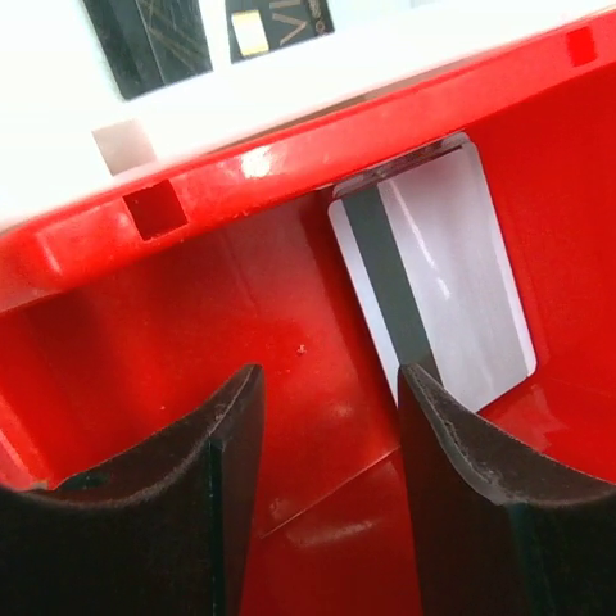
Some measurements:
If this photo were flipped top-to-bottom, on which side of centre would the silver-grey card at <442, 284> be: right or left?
right
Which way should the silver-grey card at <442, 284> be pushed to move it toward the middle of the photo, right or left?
left
